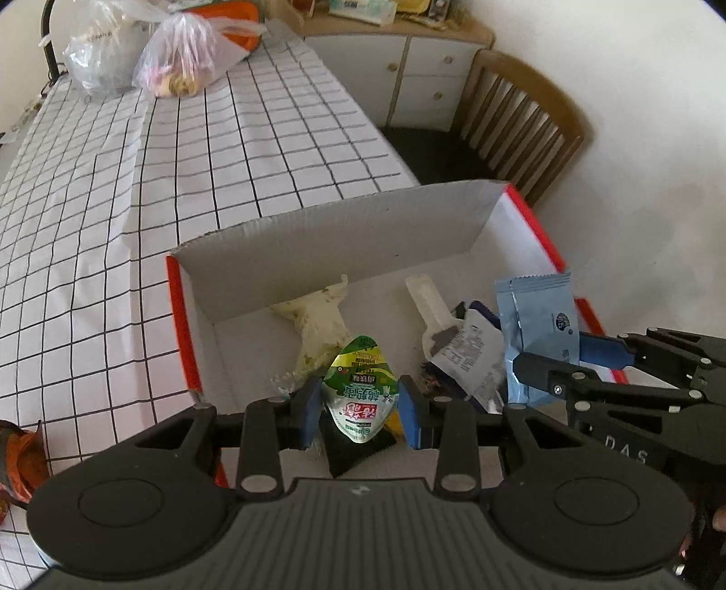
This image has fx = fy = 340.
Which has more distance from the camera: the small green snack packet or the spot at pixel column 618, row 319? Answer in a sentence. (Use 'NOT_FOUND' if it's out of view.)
I think the spot at pixel column 618, row 319.

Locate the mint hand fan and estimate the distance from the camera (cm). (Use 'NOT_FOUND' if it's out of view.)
NOT_FOUND

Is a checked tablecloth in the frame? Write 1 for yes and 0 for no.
1

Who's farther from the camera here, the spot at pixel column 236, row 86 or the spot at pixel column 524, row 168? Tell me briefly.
The spot at pixel column 524, row 168.

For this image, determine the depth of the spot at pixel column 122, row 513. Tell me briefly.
Roughly 4.2 cm.

